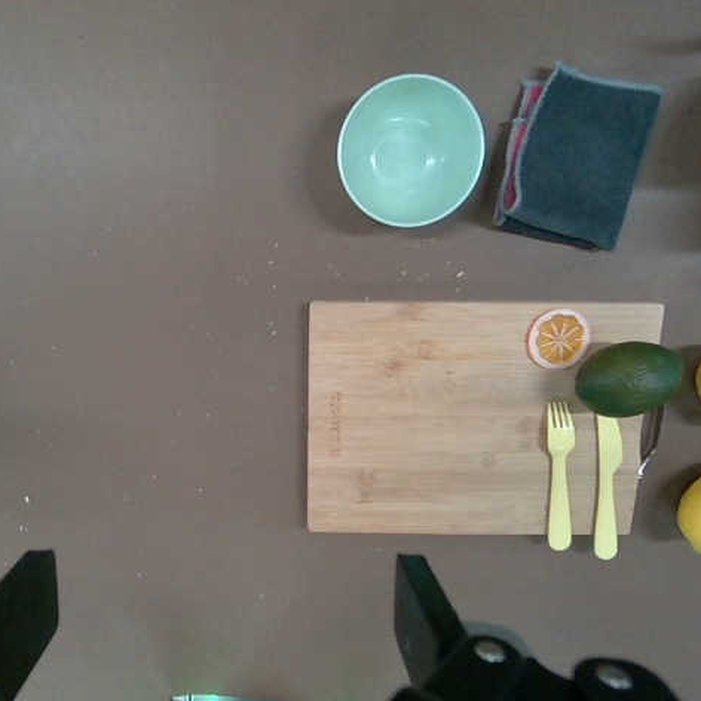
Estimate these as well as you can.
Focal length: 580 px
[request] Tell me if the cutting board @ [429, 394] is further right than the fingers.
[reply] yes
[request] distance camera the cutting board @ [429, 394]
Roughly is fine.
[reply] 554 millimetres
